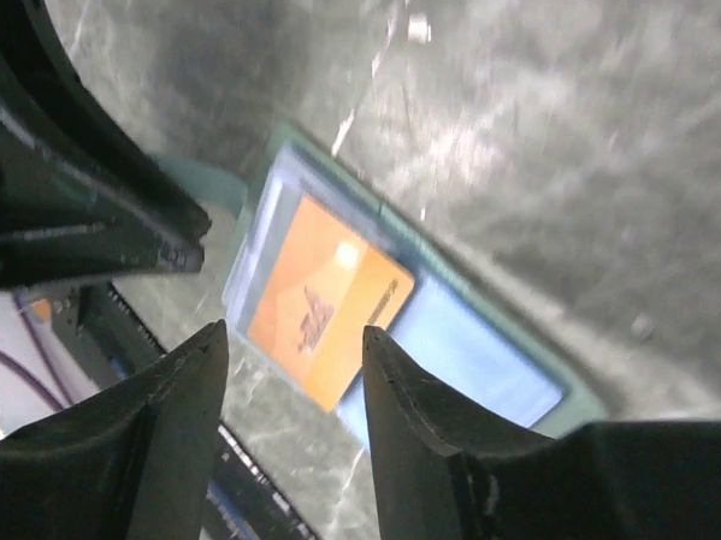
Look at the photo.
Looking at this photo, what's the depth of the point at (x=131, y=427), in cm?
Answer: Looks like 7.2 centimeters.
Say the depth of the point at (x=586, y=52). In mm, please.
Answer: Roughly 142 millimeters from the viewpoint.
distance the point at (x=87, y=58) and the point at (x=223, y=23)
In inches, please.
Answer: Roughly 4.8 inches.
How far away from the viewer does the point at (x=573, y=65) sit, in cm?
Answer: Approximately 14.5 centimeters.
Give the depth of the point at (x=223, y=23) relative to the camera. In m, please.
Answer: I'd say 0.213 meters.
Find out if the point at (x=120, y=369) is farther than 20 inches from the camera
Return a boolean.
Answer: false
